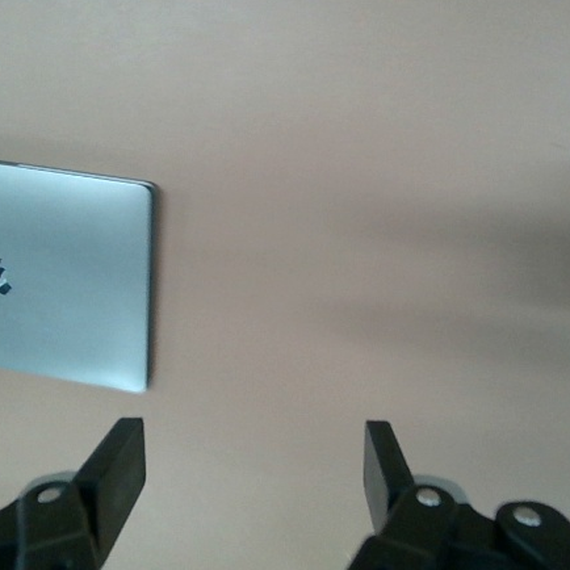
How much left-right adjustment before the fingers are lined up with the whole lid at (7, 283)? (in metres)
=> left 0.256
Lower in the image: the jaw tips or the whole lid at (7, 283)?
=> the jaw tips
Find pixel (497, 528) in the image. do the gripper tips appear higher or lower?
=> higher
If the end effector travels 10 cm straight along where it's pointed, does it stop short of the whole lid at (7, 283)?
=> yes
